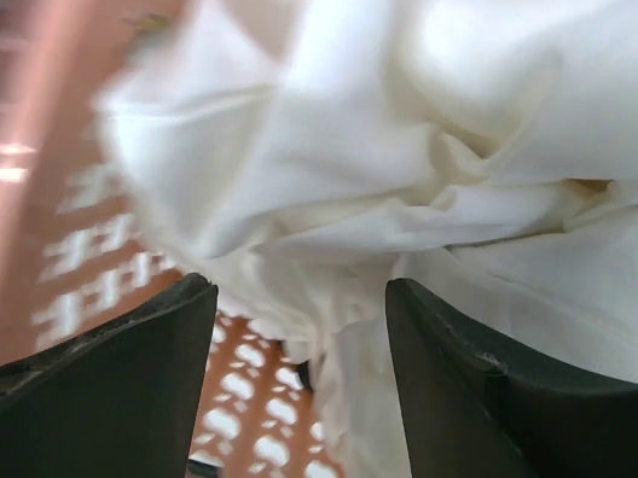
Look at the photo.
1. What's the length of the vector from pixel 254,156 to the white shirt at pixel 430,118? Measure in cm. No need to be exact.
A straight line from pixel 254,156 to the white shirt at pixel 430,118 would be 4 centimeters long.
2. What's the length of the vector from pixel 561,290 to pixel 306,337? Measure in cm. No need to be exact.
A straight line from pixel 561,290 to pixel 306,337 would be 11 centimeters long.
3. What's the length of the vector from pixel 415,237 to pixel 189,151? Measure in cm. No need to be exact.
A straight line from pixel 415,237 to pixel 189,151 would be 7 centimeters long.
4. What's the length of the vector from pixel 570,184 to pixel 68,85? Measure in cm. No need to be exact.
A straight line from pixel 570,184 to pixel 68,85 would be 12 centimeters long.
